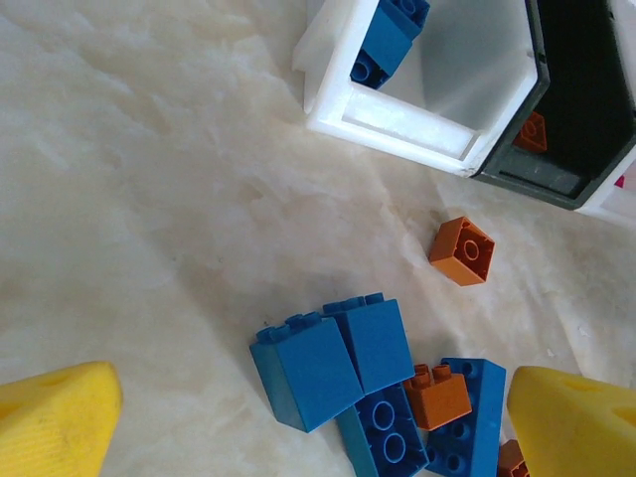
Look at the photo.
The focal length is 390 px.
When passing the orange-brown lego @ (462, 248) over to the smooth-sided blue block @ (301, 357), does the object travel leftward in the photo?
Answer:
yes
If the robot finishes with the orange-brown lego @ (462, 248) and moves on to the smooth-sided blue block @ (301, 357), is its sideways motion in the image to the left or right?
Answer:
left
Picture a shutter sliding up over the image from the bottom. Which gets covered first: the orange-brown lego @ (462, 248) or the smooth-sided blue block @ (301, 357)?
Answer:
the smooth-sided blue block
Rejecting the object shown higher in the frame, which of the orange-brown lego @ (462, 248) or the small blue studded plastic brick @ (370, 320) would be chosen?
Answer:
the small blue studded plastic brick
